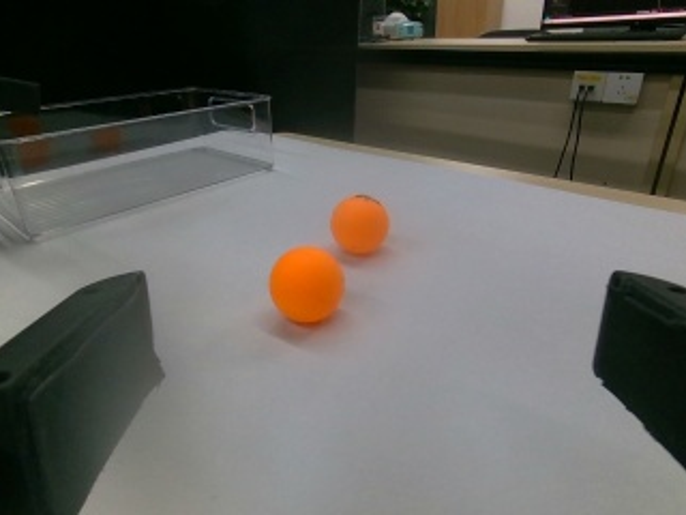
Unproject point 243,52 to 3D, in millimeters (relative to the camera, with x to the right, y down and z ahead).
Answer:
(-212, -436, 984)

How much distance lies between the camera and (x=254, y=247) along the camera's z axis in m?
0.337

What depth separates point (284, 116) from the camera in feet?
3.719

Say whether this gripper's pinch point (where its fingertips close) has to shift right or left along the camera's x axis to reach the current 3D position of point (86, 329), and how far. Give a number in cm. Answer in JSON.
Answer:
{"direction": "left", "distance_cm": 4.4}

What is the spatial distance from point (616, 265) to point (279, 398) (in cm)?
23.1

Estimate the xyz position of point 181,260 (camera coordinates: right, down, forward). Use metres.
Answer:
(-0.112, 0.002, 0.321)

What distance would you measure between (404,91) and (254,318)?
5.419 feet

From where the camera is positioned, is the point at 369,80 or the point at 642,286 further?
the point at 369,80

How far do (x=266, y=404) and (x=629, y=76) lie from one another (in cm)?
142.8

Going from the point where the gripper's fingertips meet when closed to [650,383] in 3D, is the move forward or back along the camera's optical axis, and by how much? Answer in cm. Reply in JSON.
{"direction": "back", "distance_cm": 4.1}

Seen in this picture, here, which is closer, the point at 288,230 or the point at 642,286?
the point at 642,286

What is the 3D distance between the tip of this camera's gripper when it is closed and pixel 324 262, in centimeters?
12.4

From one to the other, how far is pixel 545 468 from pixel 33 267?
0.331 meters

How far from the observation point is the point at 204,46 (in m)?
0.911

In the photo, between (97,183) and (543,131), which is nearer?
(97,183)

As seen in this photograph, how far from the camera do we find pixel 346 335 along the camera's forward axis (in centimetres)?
24.0

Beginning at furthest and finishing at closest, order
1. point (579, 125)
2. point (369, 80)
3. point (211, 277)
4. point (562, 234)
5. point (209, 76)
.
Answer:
point (369, 80), point (579, 125), point (209, 76), point (562, 234), point (211, 277)

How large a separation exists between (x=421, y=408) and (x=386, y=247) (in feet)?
0.506

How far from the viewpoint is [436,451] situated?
6.90 inches

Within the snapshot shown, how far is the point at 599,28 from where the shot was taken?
57.65 inches

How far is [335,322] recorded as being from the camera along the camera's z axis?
251 millimetres

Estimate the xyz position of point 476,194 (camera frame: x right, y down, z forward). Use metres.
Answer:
(0.121, -0.057, 0.424)

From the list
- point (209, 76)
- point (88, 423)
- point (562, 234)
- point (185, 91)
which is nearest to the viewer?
point (88, 423)

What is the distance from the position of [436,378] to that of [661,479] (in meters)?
0.086

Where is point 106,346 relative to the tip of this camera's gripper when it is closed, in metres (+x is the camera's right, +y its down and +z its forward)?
(-0.043, 0.007, -0.042)

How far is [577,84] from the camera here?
133.2cm

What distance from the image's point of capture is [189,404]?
0.654 ft
